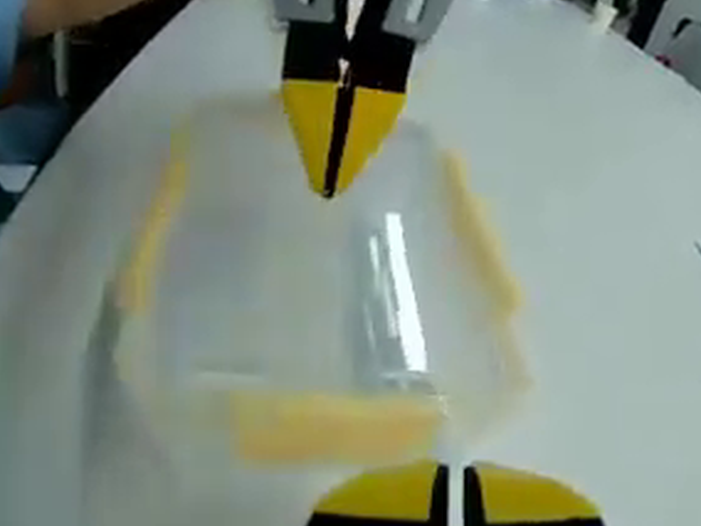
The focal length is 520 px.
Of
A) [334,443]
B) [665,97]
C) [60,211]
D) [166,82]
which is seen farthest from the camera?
[665,97]

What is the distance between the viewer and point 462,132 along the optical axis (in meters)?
0.494

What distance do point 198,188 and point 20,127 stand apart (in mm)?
599

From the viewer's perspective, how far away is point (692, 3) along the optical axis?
251.7cm

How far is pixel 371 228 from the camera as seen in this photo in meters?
0.343

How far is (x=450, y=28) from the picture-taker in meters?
0.838

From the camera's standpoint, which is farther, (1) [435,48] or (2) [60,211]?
(1) [435,48]

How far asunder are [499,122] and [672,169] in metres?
0.257

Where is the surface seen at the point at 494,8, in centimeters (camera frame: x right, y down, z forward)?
(33.4, -62.8, 113.4)

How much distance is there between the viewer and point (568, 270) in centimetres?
35.1

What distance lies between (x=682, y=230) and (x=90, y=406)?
513 millimetres

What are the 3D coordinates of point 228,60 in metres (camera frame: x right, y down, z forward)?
(-0.139, -0.213, 0.522)

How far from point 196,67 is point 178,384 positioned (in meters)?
0.372

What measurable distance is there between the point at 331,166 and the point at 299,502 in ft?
0.443

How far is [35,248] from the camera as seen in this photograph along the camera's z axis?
0.872ft

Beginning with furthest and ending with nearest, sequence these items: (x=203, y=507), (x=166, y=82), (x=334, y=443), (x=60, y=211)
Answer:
(x=166, y=82)
(x=60, y=211)
(x=203, y=507)
(x=334, y=443)

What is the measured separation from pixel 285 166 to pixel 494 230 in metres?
0.162

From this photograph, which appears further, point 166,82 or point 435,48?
point 435,48

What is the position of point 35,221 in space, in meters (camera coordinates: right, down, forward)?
(-0.199, -0.023, 0.281)

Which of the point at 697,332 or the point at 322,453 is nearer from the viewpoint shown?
the point at 322,453

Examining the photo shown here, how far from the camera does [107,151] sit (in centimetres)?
35.0

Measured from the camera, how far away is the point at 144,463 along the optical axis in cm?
19.3

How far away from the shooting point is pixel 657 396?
268 mm
